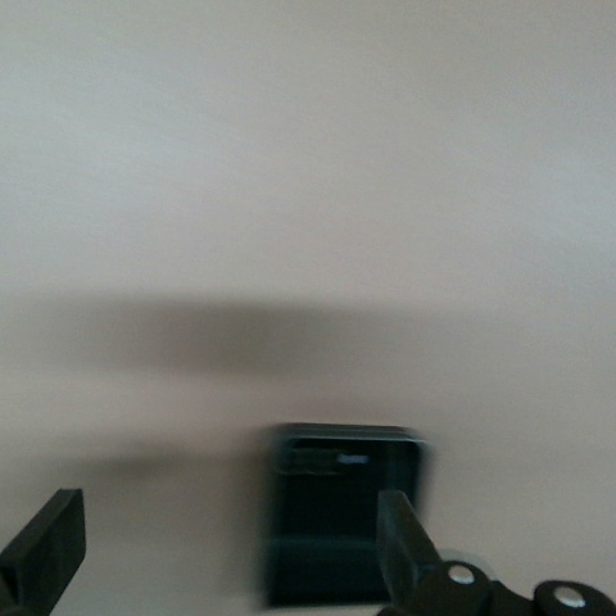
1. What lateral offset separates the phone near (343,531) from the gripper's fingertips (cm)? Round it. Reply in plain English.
Measured sideways from the fingers, the position of the phone near (343,531) is 5 centimeters right.
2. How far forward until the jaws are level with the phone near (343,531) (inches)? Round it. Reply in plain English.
Depth-wise, along the approach, the phone near (343,531) lies in front of the fingers by 2 inches.
